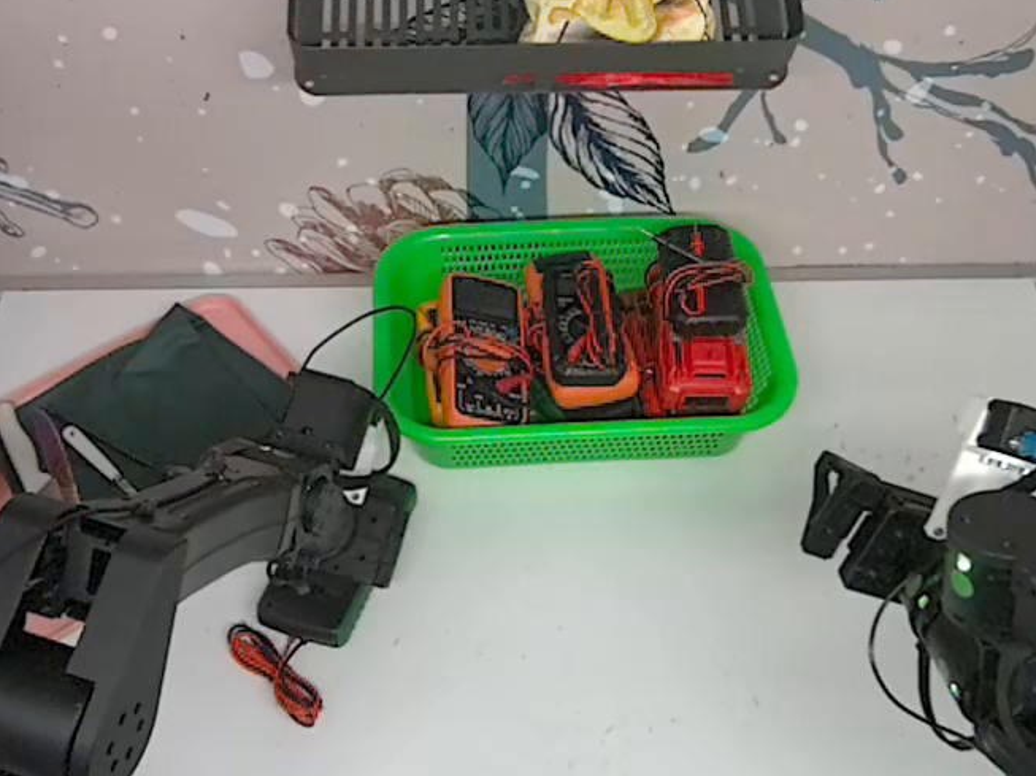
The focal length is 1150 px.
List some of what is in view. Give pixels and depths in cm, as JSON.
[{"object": "black rectangular case", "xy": [584, 348], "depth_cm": 100.5}, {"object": "red multimeter with leads", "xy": [697, 322], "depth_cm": 102.1}, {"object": "small black multimeter with leads", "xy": [703, 289], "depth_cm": 102.6}, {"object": "large orange multimeter", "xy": [610, 389], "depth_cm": 104.3}, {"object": "green plastic basket", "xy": [411, 257], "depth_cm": 114.4}, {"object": "dark green cloth", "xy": [176, 391], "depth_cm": 113.0}]
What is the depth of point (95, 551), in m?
0.575
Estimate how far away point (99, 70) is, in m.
1.088
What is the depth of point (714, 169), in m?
1.204
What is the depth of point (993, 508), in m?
0.604
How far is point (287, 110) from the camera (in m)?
1.134
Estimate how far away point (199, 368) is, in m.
1.153
